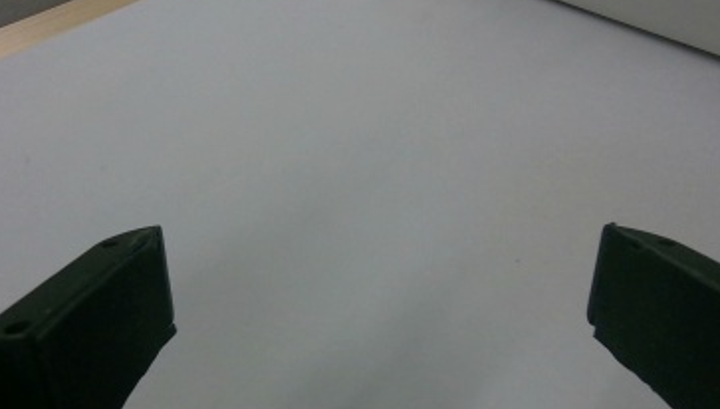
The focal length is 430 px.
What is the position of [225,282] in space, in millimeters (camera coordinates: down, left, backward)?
(35, 61, -193)

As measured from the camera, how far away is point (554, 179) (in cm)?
23.0

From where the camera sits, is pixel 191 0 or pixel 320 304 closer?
pixel 320 304

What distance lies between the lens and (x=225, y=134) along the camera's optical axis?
253 millimetres

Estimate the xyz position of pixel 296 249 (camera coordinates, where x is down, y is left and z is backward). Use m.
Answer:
(0.021, 0.030, -0.204)

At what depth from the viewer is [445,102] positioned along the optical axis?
0.270 m

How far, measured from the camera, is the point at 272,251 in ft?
0.668

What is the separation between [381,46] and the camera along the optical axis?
0.308m

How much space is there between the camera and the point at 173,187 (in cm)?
22.8

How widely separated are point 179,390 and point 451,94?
8.68 inches

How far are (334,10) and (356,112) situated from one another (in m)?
0.124

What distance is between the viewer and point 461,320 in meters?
0.182

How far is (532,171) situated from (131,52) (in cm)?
28.3

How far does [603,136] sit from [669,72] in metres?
0.083

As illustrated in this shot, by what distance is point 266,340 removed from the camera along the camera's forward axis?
17.7 centimetres

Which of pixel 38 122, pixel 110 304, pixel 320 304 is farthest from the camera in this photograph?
pixel 38 122

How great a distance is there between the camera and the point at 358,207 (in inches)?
8.64

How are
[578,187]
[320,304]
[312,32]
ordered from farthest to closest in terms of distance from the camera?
[312,32] → [578,187] → [320,304]

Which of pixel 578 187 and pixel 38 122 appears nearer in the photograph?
pixel 578 187

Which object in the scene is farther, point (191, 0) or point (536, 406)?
point (191, 0)

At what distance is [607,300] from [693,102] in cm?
24.4

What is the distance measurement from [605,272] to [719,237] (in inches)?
6.49

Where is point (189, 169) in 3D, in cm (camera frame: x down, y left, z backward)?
(-1.9, 9.5, -23.5)
